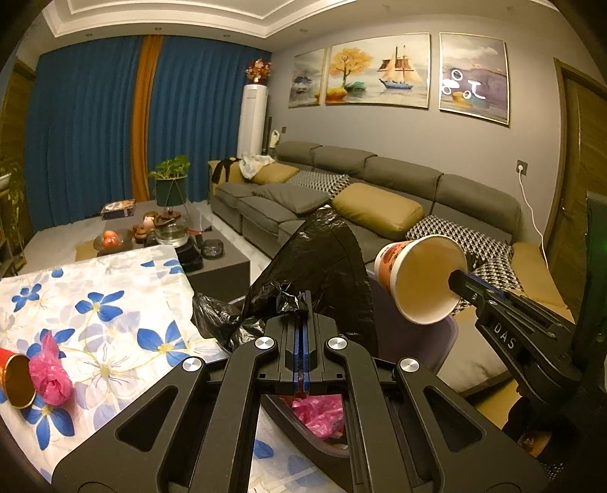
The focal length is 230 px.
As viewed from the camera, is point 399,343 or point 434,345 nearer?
point 434,345

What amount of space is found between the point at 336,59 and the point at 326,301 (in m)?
2.776

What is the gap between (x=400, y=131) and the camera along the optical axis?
1.689m

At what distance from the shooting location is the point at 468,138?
126.2 centimetres

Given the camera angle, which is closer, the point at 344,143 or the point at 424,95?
the point at 424,95

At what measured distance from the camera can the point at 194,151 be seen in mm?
2778

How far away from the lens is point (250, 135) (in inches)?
112.96

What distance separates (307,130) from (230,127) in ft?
3.954

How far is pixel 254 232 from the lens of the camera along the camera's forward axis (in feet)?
5.941

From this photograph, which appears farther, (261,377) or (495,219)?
(495,219)

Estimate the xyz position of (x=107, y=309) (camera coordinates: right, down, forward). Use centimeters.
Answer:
(-30.3, 10.7, 25.5)

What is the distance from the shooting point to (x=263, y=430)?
164 mm

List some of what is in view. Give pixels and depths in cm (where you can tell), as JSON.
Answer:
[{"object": "red cup", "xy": [15, 383]}, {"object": "black trash bag", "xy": [323, 258], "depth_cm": 12.8}, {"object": "pink bag", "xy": [51, 376]}, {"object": "floral tablecloth", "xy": [95, 311]}, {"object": "grey trash bin", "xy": [429, 341], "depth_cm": 26.3}, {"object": "dark coffee table", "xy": [220, 266], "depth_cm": 88.2}]

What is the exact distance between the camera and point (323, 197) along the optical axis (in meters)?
1.734

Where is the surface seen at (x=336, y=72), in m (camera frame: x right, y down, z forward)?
(0.386, -1.846, 2.010)

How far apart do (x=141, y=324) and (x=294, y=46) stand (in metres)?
3.557

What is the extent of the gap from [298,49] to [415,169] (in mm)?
2386

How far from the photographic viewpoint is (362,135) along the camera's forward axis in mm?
2000
